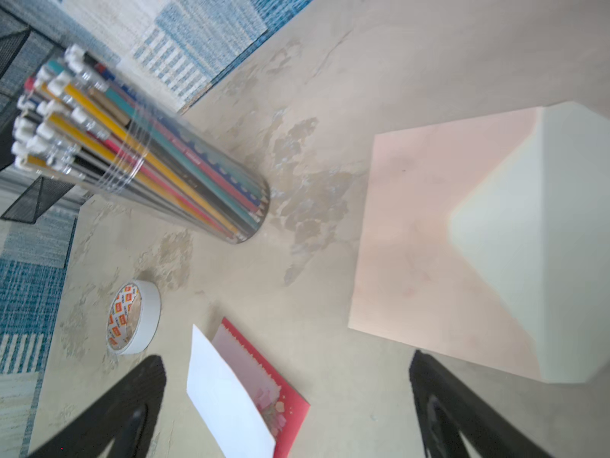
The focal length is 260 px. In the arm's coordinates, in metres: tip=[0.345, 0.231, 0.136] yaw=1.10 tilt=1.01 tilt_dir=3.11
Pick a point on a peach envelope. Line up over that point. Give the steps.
Peach envelope: pixel (422, 237)
Going straight down, the gripper lands at: (378, 357)
Error right in the image ≈ 0.044 m
Error up in the image ≈ 0.076 m
Image right, in the arm's axes = (cos(yaw), sin(yaw)) = (cos(1.10), sin(1.10)) = (0.454, 0.891)
Image up, in the arm's axes = (-sin(yaw), cos(yaw)) = (-0.891, 0.454)
Move = error right × image right + error up × image up = 0.044 × (0.454, 0.891) + 0.076 × (-0.891, 0.454) = (-0.048, 0.074) m
Target = tip + move = (0.345, 0.231) + (-0.048, 0.074) = (0.297, 0.305) m
Length of the move = √((-0.048)² + 0.074²) = 0.088 m
Already lined up (within 0.02 m)? 0.088 ≥ 0.02, so no
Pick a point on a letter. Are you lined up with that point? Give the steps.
Letter: pixel (239, 389)
Going straight down, the gripper lands at: (378, 357)
Error right in the image ≈ -0.100 m
Error up in the image ≈ -0.021 m
Image right, in the arm's axes = (cos(yaw), sin(yaw)) = (cos(1.10), sin(1.10)) = (0.454, 0.891)
Image up, in the arm's axes = (-sin(yaw), cos(yaw)) = (-0.891, 0.454)
Move = error right × image right + error up × image up = -0.100 × (0.454, 0.891) + (-0.021) × (-0.891, 0.454) = (-0.027, -0.099) m
Target = tip + move = (0.345, 0.231) + (-0.027, -0.099) = (0.318, 0.132) m
Length of the move = √((-0.027)² + (-0.099)²) = 0.103 m
Lined up (within 0.02 m)? 0.103 ≥ 0.02, so no
